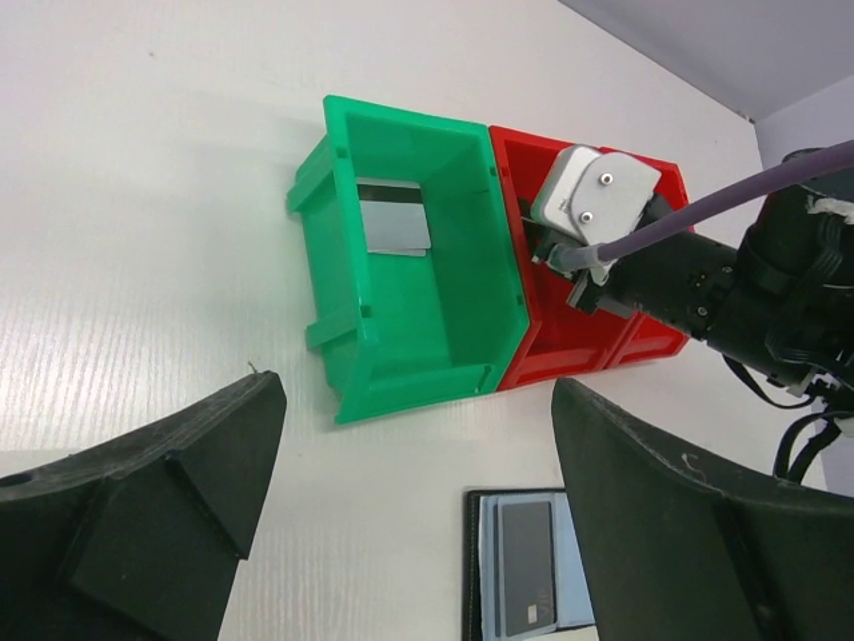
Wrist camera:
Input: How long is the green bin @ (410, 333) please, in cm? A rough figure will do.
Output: 18
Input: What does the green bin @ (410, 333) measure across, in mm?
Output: 126
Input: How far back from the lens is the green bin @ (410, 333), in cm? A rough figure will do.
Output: 37
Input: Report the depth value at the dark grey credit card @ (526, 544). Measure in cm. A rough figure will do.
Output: 38
